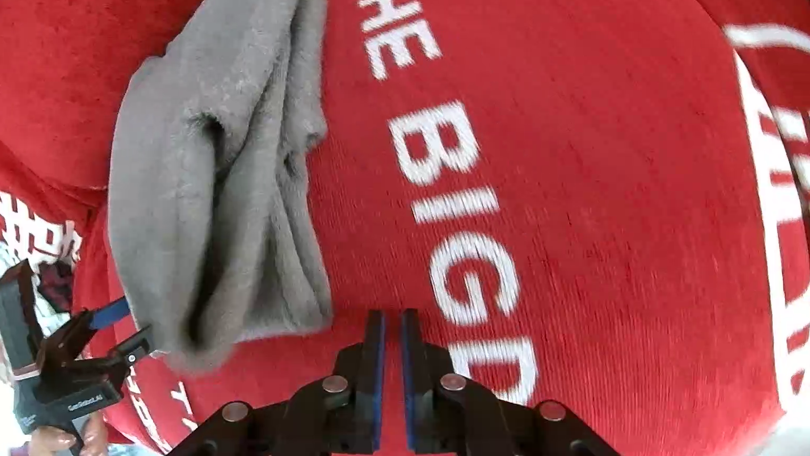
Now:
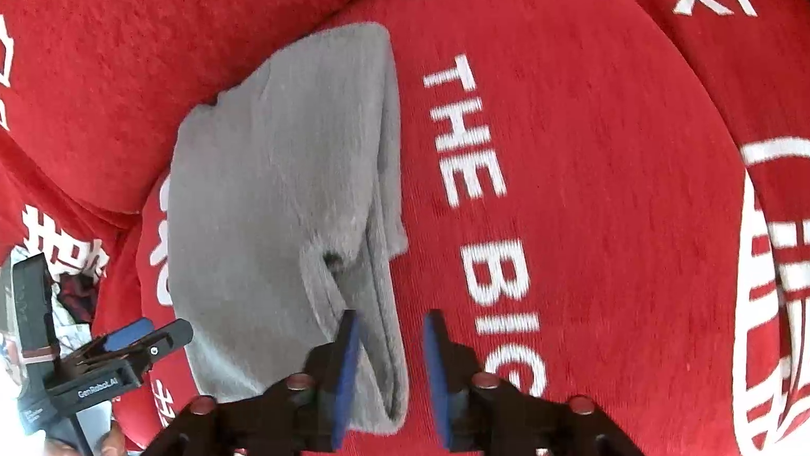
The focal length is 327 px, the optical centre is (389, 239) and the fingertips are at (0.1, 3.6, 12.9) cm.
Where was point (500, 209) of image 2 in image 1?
[434, 72]
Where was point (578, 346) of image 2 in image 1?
[556, 232]
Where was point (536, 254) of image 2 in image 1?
[484, 116]
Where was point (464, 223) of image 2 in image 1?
[392, 94]
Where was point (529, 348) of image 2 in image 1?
[488, 237]
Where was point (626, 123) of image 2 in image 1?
out of view
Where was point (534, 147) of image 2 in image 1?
[474, 13]
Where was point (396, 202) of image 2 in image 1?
[312, 84]
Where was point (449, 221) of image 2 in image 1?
[375, 95]
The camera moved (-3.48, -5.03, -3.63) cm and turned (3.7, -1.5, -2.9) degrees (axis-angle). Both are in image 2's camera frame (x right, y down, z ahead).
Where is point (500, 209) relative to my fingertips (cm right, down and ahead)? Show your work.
Same point in image 1: (434, 72)
Lens distortion: too large to triangulate
Estimated depth ≈ 18.0 cm
Right of the camera ≈ 6.4 cm
Down from the camera ≈ -1.7 cm
From the fingertips = (right, down, depth) − fingertips = (6.4, -1.7, 18.0) − (0.1, 3.6, 12.9) = (6.3, -5.3, 5.1) cm
If I closed now, would that point be between the fingertips? no
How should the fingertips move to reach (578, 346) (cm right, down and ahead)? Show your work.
Same point in image 1: (556, 232)
Lens distortion: too large to triangulate
Estimated depth ≈ 15.0 cm
Right of the camera ≈ 10.3 cm
Down from the camera ≈ 5.8 cm
From the fingertips = (right, down, depth) − fingertips = (10.3, 5.8, 15.0) − (0.1, 3.6, 12.9) = (10.2, 2.2, 2.1) cm
If I closed now, would that point be between the fingertips? no
